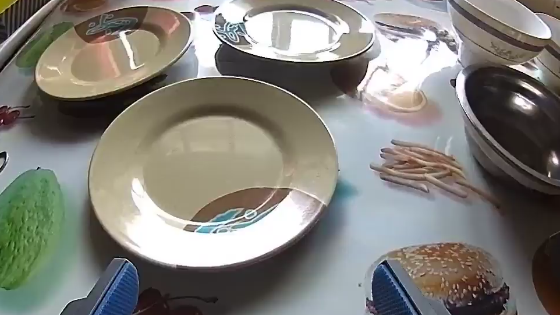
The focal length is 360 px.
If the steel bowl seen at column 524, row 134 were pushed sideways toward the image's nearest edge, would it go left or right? right
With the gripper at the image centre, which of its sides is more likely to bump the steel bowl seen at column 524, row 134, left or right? right
